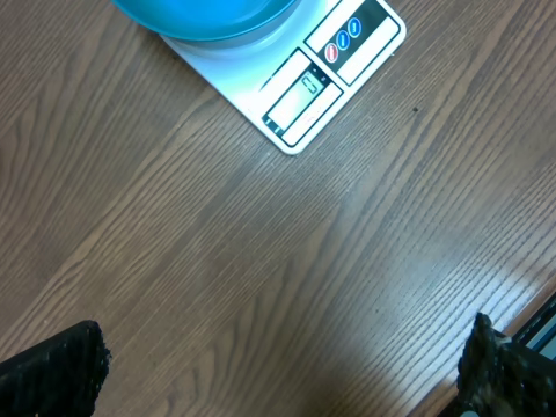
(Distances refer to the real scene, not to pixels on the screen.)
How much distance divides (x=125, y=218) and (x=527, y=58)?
0.400 m

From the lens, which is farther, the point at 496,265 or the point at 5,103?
the point at 5,103

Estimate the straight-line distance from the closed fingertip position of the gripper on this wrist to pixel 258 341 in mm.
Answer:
285

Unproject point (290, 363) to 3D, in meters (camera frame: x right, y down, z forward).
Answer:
(0.012, 0.149, 0.362)

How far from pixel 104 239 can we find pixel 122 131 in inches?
4.12

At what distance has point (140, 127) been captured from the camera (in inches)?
14.11

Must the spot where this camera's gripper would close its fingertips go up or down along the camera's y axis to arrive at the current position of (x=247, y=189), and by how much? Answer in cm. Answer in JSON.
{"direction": "up", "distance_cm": 5.2}

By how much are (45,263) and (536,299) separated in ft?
1.550

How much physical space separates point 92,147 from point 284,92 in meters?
0.191

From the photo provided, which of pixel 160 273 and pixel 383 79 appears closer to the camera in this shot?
pixel 383 79

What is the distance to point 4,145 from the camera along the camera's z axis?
36.9 cm

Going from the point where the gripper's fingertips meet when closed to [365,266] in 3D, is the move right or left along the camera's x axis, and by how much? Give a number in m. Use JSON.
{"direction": "right", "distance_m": 0.080}

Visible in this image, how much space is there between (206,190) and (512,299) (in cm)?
30.6

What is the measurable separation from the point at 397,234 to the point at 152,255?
23.4cm

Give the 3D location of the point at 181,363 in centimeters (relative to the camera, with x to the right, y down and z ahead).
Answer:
(-9.4, 15.1, 36.9)

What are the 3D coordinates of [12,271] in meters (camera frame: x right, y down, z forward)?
(-0.261, 0.062, 0.376)

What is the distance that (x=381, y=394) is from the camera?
35.8 centimetres

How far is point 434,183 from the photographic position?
343mm

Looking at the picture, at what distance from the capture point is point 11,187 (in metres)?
0.371

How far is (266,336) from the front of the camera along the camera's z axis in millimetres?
362

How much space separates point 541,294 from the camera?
342mm

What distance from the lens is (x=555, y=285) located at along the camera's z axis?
0.341m

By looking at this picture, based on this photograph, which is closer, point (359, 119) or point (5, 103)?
point (359, 119)

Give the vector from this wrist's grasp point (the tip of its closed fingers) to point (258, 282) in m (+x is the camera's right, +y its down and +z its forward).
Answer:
(-0.020, 0.036, 0.264)

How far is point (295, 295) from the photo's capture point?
35.8 cm
